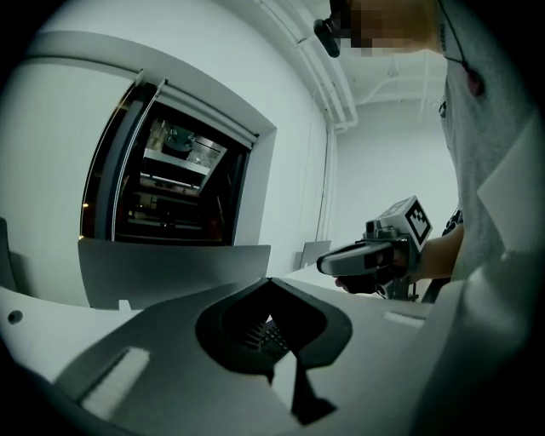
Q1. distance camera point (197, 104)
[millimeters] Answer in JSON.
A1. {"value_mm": 537}

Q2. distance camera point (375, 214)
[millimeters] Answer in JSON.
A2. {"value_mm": 1418}

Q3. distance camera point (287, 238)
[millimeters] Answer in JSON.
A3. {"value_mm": 1020}

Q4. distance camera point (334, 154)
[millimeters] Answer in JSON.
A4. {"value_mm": 1754}

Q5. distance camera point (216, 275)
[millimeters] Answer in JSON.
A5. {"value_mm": 488}

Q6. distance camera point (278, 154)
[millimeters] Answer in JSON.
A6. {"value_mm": 834}

